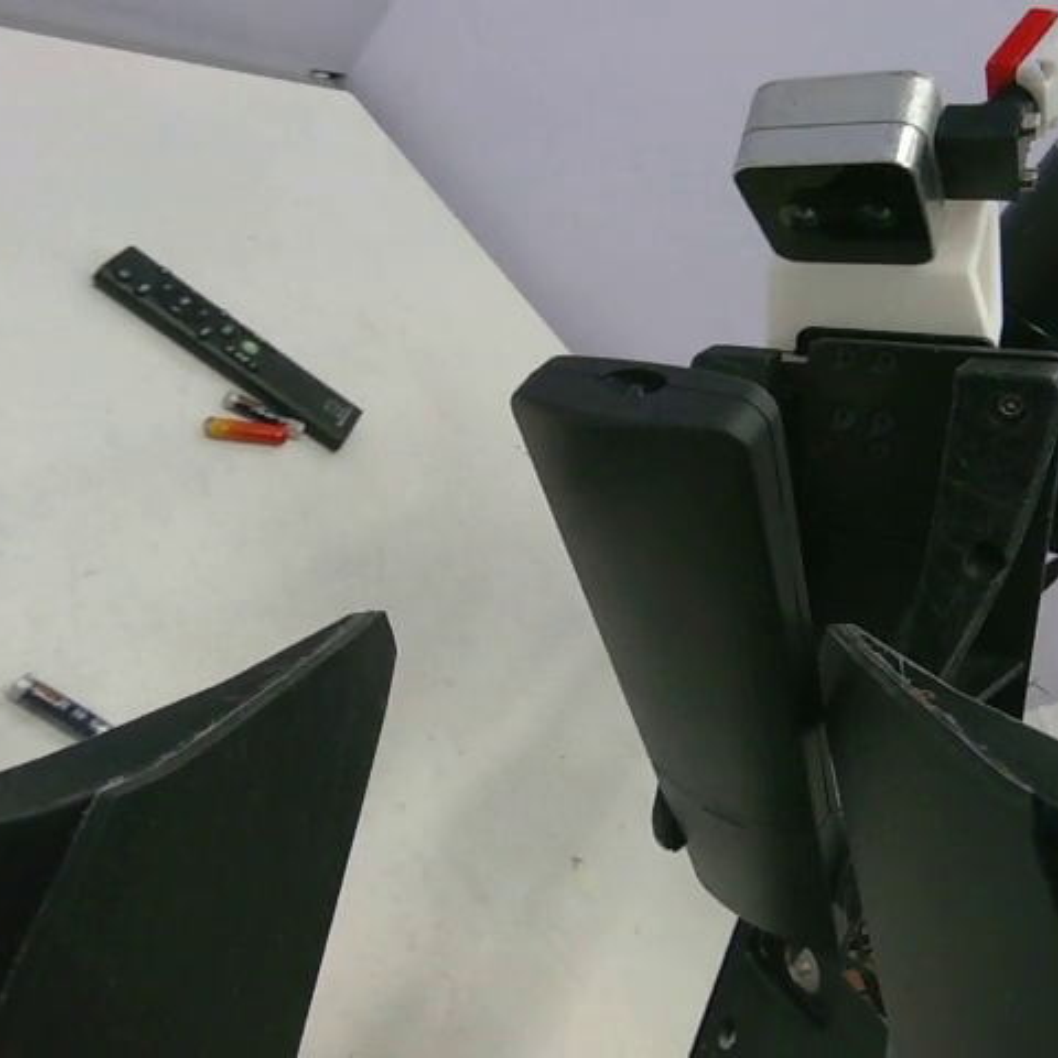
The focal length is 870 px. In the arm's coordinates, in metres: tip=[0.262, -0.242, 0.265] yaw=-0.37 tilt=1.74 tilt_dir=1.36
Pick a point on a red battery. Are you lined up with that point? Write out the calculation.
Red battery: at (245, 433)
Spot straight below the gripper: (601, 638)
Gap right in the image: about -0.066 m
Gap up in the image: about 0.286 m
Image right, in the arm's axes = (cos(yaw), sin(yaw)) = (cos(-0.37), sin(-0.37)) = (0.932, -0.362)
Image up, in the arm's axes = (-sin(yaw), cos(yaw)) = (0.362, 0.932)
Move = gap right * image right + gap up * image up = -0.066 * (0.932, -0.362) + 0.286 * (0.362, 0.932) = (0.042, 0.290) m
Target = tip + move = (0.262, -0.242) + (0.042, 0.290) = (0.304, 0.048) m
Length of the move = sqrt(0.042^2 + 0.290^2) = 0.293 m
Lined up (within 0.02 m)? 0.293 >= 0.02, so no
